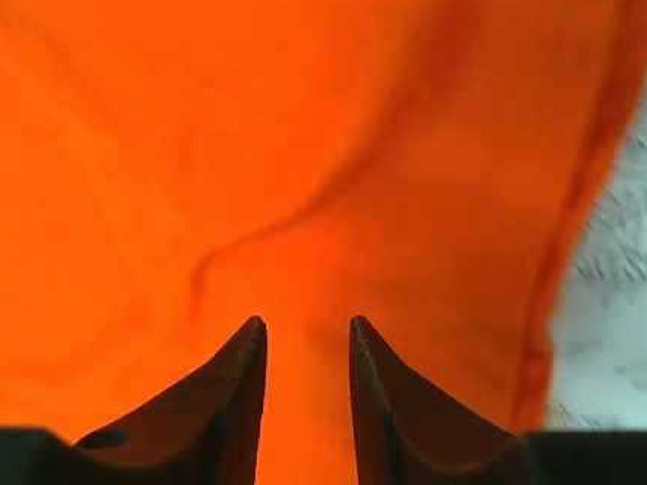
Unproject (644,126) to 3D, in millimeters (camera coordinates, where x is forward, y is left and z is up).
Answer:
(145, -78, 28)

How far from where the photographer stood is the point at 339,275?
0.639 feet

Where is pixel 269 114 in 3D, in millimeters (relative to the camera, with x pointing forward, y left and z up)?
(189, 17, 41)

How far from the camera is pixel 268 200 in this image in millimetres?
198

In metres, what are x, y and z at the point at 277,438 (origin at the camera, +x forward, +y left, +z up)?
(0.223, 0.017, -0.074)

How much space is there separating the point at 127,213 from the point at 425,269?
0.389 feet

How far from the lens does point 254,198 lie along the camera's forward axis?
200mm

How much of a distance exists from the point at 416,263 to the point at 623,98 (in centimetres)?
7.1

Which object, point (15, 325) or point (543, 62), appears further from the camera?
point (15, 325)

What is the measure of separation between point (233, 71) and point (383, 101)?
5.2 cm

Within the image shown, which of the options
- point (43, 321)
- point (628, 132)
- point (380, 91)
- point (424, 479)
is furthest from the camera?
point (43, 321)

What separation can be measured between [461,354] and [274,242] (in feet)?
0.233

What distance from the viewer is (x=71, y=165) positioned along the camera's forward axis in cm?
23.6

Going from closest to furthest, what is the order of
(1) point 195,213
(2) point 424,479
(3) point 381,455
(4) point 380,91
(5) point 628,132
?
1. (2) point 424,479
2. (3) point 381,455
3. (5) point 628,132
4. (4) point 380,91
5. (1) point 195,213

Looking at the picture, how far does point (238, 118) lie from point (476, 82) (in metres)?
0.077

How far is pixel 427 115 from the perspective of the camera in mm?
168

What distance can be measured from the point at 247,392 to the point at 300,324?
10.5 cm

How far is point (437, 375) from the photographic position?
0.189 m

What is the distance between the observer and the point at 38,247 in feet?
0.852

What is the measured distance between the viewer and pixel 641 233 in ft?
0.499

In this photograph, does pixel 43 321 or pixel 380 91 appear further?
pixel 43 321

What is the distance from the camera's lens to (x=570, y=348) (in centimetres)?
16.8

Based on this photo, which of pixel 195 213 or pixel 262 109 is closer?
pixel 262 109
